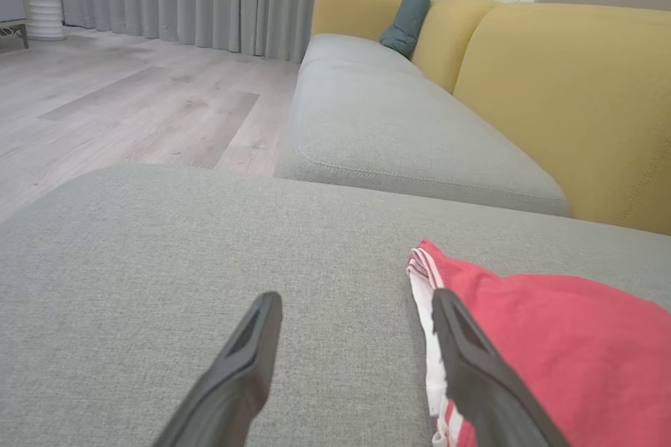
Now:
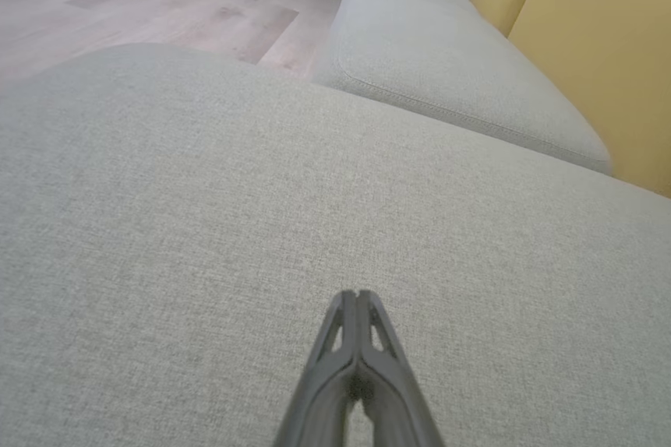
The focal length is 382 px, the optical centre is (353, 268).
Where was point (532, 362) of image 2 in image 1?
hidden
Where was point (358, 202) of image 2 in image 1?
[326, 300]
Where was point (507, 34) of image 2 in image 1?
[452, 91]
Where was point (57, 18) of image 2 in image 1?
[31, 134]
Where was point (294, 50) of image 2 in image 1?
[259, 130]
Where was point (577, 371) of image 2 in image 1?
hidden
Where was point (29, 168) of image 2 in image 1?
[15, 323]
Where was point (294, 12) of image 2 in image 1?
[255, 95]
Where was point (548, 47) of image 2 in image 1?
[490, 97]
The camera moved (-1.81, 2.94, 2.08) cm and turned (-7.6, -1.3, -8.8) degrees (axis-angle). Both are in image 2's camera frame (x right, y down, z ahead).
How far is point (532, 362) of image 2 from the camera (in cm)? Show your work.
Match in image 1: hidden, so can't triangulate
Depth ≈ 21.2 cm
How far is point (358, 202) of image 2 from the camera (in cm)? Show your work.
Match in image 1: (326, 300)
Lens distortion: small
Corrected for the turn = (326, 300) rotated by (7.6, 1.3, 8.8) degrees = (334, 246)
Shift in y = 246 − 202 = 44 px
Pixels from centre = 246 − 268 = -22 px
Depth = (focal length × move down − pixels from centre × move ahead) / shift = (382 × 2.94 − (-22) × 2.08) / 44 = (1123.08 − (-45.76)) / 44 = 1168.84 / 44 = 26.6 cm
